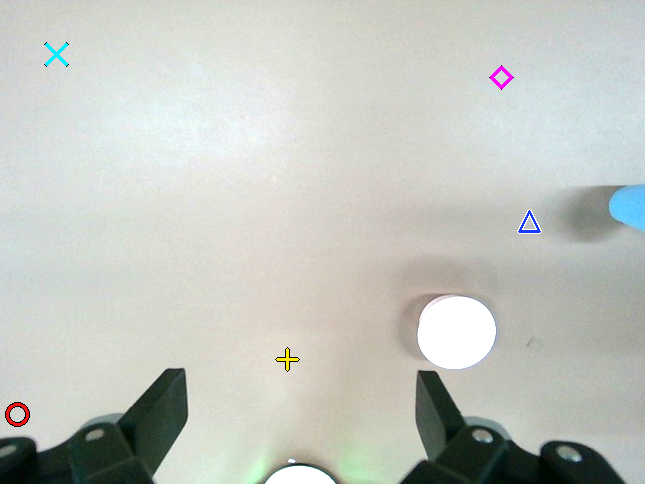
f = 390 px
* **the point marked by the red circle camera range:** 711 mm.
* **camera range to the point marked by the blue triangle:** 607 mm.
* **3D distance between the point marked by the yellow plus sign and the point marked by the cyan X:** 591 mm.
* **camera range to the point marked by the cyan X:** 575 mm.
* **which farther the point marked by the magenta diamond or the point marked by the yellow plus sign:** The point marked by the yellow plus sign.
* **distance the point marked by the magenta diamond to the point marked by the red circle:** 1001 mm.
